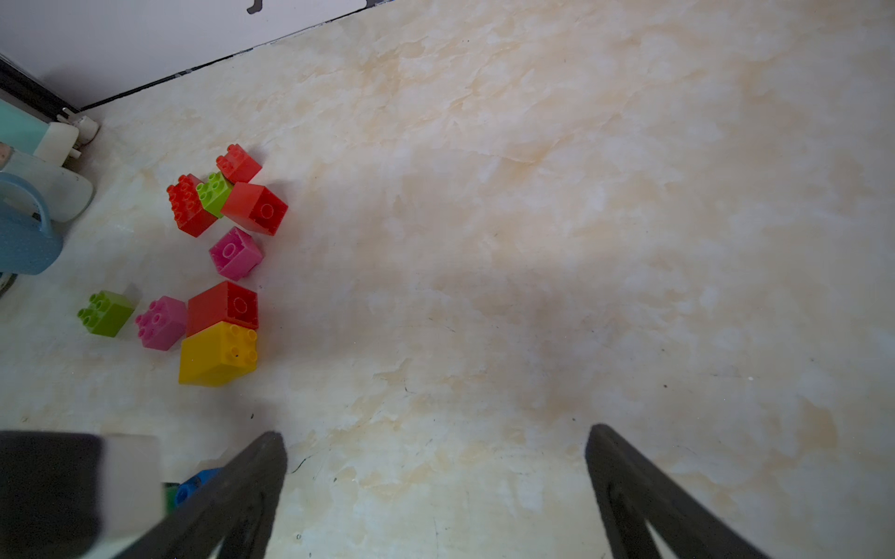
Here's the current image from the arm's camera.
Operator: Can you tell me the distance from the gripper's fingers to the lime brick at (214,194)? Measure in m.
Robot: ~0.344 m.
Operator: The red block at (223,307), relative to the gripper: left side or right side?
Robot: Left.
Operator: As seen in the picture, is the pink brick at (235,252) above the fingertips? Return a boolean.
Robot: True.
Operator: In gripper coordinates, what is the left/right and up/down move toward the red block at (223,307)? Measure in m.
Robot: Left: 0.168 m; down: 0.047 m.
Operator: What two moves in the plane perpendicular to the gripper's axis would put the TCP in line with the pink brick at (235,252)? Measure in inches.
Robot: Left: 7.1 in; down: 1.0 in.
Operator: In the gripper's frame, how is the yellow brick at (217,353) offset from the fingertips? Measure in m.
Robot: Left: 0.161 m; down: 0.066 m; forward: 0.115 m.
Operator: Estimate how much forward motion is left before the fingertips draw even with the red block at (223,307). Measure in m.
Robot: ~0.142 m.
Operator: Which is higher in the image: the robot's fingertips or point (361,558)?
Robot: The robot's fingertips.
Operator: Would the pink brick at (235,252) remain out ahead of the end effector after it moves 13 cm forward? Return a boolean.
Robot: True
